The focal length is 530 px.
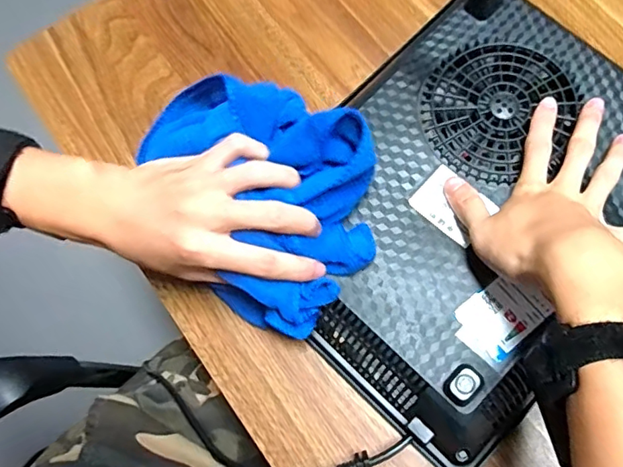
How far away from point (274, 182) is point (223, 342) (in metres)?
0.148

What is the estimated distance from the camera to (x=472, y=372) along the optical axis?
0.332 metres

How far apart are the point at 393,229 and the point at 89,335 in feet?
1.571

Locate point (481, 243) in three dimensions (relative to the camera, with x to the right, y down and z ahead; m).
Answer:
(0.109, 0.007, 0.331)

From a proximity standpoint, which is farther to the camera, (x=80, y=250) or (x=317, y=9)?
(x=80, y=250)

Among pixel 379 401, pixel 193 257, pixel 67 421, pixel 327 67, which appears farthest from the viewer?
pixel 67 421

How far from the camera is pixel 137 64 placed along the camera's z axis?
1.732 feet

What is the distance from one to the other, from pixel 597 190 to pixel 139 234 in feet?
1.029

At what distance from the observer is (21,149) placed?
363 millimetres

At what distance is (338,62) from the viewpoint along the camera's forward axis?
494 millimetres

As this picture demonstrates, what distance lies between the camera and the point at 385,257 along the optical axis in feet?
1.234

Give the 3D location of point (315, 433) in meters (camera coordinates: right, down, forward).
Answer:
(0.004, 0.151, 0.392)

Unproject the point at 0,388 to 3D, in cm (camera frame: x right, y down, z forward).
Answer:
(-28.9, 14.8, 52.8)

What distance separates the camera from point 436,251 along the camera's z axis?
14.68 inches

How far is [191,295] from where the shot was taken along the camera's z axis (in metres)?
0.442

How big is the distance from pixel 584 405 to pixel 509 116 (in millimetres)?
246

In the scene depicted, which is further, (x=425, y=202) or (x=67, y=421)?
(x=67, y=421)

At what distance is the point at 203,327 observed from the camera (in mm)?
431

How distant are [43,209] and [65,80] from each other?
0.725 ft

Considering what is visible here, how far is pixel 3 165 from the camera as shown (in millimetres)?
354

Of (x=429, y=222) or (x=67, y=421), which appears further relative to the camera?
(x=67, y=421)

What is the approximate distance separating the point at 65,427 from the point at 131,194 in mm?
384

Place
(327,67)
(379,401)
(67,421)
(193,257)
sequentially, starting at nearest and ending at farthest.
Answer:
(193,257)
(379,401)
(327,67)
(67,421)
